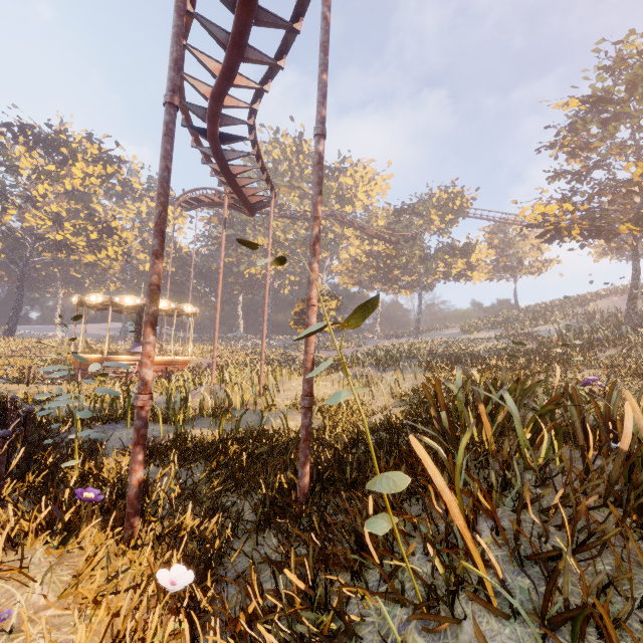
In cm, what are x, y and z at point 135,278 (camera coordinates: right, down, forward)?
(-4098, -939, 7069)

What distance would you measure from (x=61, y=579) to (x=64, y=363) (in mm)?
25790

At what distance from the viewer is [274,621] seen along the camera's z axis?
7.54 feet

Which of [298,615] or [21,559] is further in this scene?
[21,559]

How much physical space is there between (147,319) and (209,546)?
2889mm

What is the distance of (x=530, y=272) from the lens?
45.8 m

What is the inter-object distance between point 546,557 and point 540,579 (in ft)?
0.58

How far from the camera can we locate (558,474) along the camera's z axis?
9.53ft

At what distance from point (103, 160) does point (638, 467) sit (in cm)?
6001

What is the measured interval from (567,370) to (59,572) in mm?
16506

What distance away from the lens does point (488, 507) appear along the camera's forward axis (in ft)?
8.35

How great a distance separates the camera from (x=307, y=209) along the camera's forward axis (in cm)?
5647

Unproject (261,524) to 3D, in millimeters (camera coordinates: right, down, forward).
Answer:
(-824, 2806, 4434)

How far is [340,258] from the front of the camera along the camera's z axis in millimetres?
64000

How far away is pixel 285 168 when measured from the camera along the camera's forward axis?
63.9 meters

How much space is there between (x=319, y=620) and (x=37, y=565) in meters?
2.87

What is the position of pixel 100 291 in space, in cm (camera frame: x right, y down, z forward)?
(-4600, -618, 6706)

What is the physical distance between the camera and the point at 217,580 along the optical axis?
339 cm

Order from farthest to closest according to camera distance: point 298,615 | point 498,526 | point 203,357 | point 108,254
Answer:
point 108,254 > point 203,357 > point 298,615 > point 498,526

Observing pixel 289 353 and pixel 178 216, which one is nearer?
pixel 289 353

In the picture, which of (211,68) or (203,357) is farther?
(203,357)

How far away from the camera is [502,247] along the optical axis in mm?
46500

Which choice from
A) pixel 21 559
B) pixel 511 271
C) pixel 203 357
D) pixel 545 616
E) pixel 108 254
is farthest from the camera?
pixel 511 271
